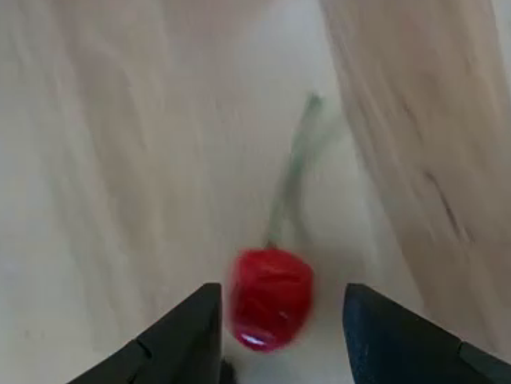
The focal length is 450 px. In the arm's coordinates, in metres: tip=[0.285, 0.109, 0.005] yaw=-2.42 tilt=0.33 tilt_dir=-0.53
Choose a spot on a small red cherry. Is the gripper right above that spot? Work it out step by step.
Small red cherry: at (270, 297)
Going straight down, the gripper lands at: (292, 300)
Error right in the picture ~ -0.006 m
Error up in the picture ~ 0.001 m
Picture right, in the arm's axes = (cos(yaw), sin(yaw)) = (cos(-2.42), sin(-2.42)) = (-0.751, -0.661)
Picture up, in the arm's axes = (-sin(yaw), cos(yaw)) = (0.661, -0.751)
Move = error right * picture right + error up * picture up = -0.006 * (-0.751, -0.661) + 0.001 * (0.661, -0.751) = (0.005, 0.003) m
Goal = tip + move = (0.285, 0.109) + (0.005, 0.003) = (0.290, 0.112) m
Length of the move = sqrt(0.005**2 + 0.003**2) = 0.006 m
Lined up (within 0.02 m)? 0.006 < 0.02, so yes
